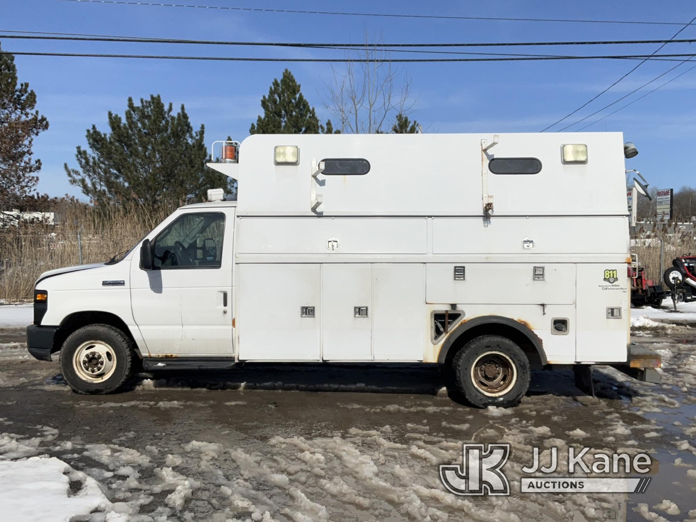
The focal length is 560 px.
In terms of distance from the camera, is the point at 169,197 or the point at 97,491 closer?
the point at 97,491

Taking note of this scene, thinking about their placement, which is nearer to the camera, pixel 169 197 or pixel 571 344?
pixel 571 344

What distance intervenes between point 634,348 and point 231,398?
4.81 metres

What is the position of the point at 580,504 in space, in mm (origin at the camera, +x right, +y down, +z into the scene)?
(1716, 1796, 4117)

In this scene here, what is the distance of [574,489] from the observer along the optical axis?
4.37 m

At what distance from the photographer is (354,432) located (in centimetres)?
555

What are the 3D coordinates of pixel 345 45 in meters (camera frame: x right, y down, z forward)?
(-0.06, -5.21, 13.52)

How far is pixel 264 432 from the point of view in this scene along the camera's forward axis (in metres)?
5.56

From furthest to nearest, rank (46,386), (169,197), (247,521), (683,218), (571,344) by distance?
(683,218) → (169,197) → (46,386) → (571,344) → (247,521)

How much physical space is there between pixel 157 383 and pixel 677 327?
10922 mm

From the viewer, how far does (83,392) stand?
673cm

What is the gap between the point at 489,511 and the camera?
3.98 metres

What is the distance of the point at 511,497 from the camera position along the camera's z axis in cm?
419

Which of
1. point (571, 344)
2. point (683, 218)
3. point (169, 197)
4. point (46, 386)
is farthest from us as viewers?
point (683, 218)

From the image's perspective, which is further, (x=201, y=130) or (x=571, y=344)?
(x=201, y=130)

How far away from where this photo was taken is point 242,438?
539 centimetres

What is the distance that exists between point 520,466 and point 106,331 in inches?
189

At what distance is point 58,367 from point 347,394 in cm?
427

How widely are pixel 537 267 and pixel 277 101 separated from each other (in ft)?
54.8

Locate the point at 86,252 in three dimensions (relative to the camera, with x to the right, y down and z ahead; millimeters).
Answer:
(-7972, -260, 17062)

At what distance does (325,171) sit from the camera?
624cm

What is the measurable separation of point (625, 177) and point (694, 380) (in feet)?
11.0

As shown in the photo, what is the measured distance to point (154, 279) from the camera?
6.52 metres
